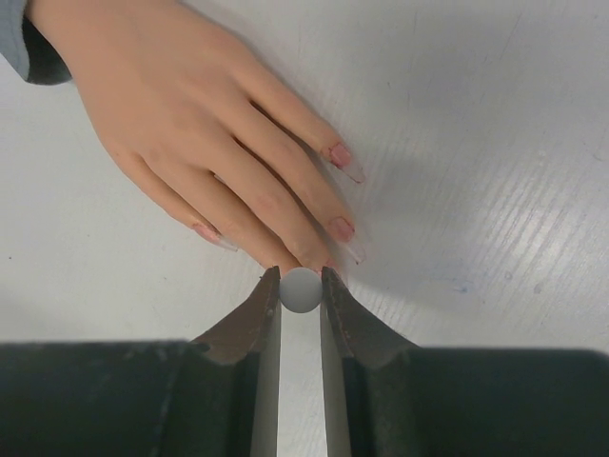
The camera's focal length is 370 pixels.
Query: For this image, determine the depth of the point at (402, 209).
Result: 6.4 inches
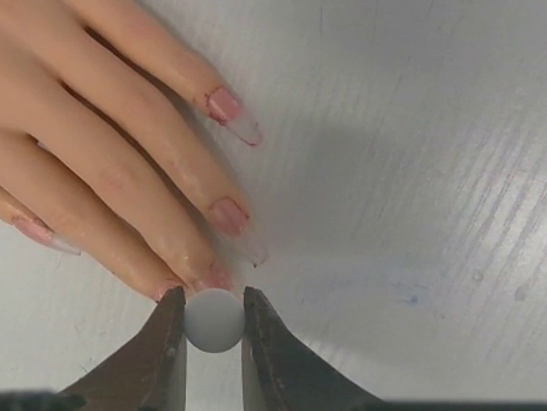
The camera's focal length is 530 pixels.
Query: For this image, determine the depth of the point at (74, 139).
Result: 5.7 inches
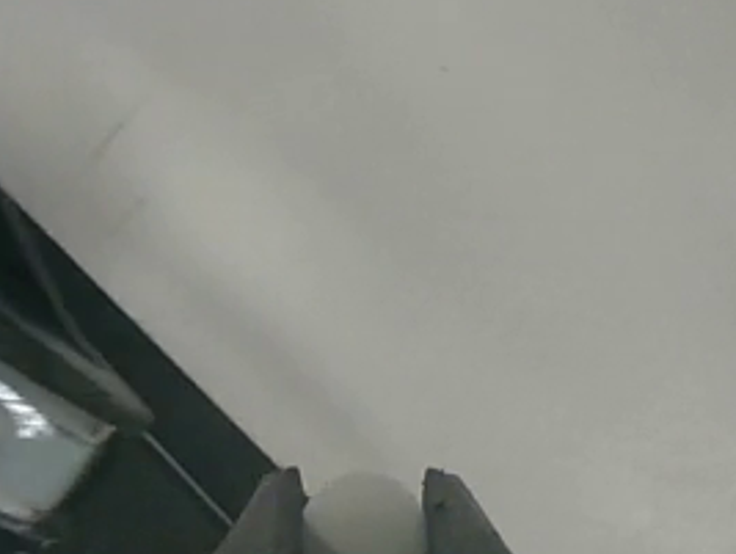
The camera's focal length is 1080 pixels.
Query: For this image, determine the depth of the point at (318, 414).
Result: 19.2 inches
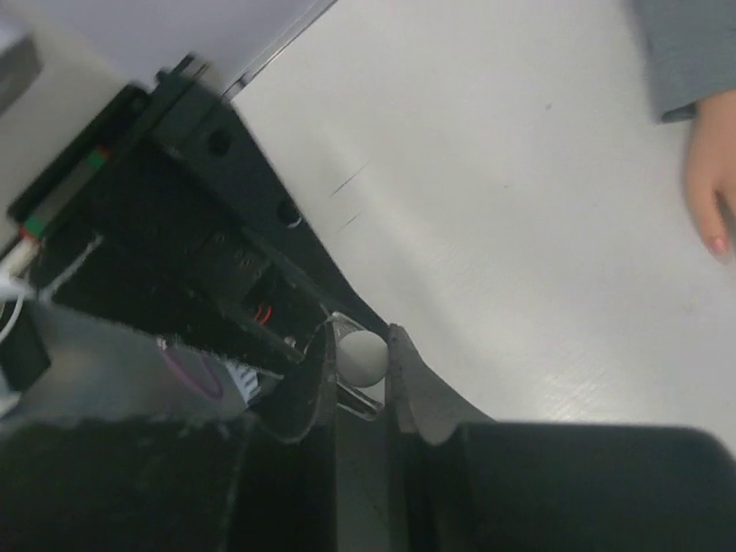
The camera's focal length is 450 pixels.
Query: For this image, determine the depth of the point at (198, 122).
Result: 4.5 inches
